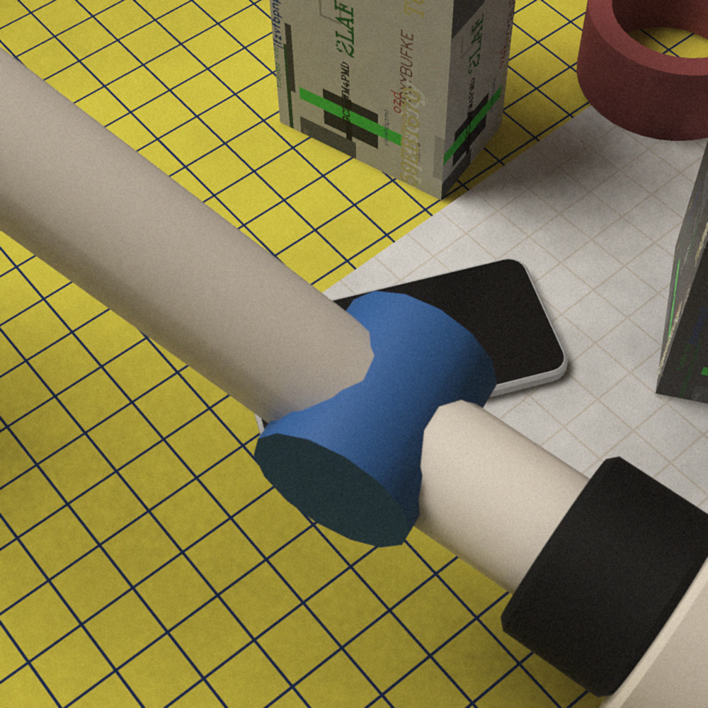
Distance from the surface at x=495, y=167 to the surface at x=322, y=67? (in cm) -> Around 11 cm
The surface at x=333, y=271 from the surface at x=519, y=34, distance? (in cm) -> Around 20 cm
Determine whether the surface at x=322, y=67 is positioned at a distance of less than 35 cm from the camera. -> No
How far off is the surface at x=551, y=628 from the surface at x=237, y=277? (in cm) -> Around 14 cm
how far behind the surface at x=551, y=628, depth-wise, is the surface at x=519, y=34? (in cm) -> Around 36 cm
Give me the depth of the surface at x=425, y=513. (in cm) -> Around 41 cm
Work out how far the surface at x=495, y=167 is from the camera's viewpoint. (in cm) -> Around 69 cm
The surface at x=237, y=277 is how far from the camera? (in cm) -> Around 40 cm
